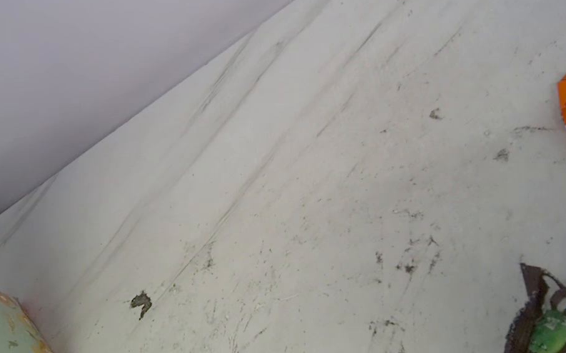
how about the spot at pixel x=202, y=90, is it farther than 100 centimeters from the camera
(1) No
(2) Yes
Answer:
(1)
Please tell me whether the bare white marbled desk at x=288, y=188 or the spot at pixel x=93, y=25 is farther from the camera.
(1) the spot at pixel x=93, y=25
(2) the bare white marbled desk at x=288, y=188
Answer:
(1)
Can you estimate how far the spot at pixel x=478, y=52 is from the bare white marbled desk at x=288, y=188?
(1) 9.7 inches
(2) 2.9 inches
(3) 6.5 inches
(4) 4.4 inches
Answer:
(3)
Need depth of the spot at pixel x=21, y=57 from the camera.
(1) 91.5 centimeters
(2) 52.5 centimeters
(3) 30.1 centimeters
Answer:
(2)
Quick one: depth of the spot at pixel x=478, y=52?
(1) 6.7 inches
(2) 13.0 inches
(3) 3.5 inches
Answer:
(2)
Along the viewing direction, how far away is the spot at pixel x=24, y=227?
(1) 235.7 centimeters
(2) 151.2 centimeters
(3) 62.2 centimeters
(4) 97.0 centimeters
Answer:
(3)
